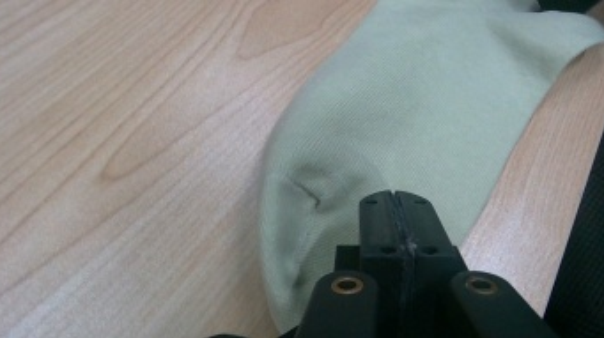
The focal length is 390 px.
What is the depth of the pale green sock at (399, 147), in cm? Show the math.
True size ≈ 7.0 cm
Edges: (308, 82), (481, 206)
Size in the image = √((481 - 308)² + (206 - 82)²) = 213 px
Distance = focal length × true size / size in the image = 390 × 7.0 / 213 = 12.8 cm
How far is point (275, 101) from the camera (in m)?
0.127
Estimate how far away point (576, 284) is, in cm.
16.2
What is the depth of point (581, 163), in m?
0.143
